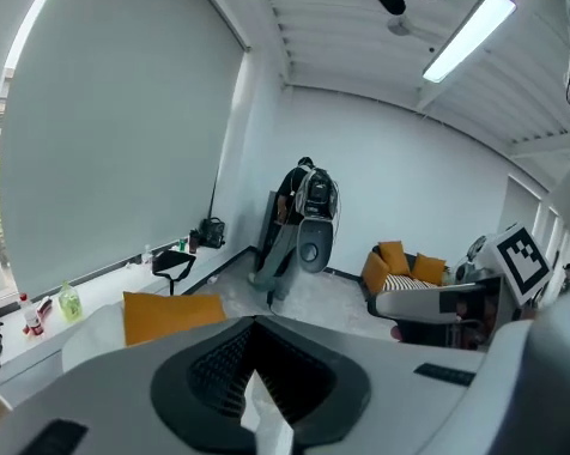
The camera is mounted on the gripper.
Operator: how much deeper in the frame is the spot at 355,214 than the spot at 380,299
Measure in feet. Use a full sentence.
Robot: How much farther the spot at 355,214 is than the spot at 380,299 from the camera: 7.8 feet.
Operator: camera to the spot at 107,244 distance pls
Measure in feet. Use a full sentence.
Robot: The z-distance from the camera to the spot at 107,244 is 2.3 feet.
Operator: Distance from camera to the spot at 307,85: does it exceed 6 feet?
Robot: Yes.
Operator: Determine the distance from the spot at 355,214 to the spot at 212,97. Measure in feet. Use a full sentence.
Robot: The distance separating the spot at 355,214 and the spot at 212,97 is roughly 7.3 feet.
Operator: How far is the spot at 212,97 from where the picture was taken (feet)? Use a full sentence.
Robot: The photo places the spot at 212,97 at a depth of 4.1 feet.
Operator: Would the spot at 320,175 be more than 2 feet from the camera in this shot?
Robot: Yes.
Operator: Quick one: depth of the spot at 416,231 (feet)? Use a full sentence.
Robot: Relative to the camera, the spot at 416,231 sits at a depth of 8.1 feet.
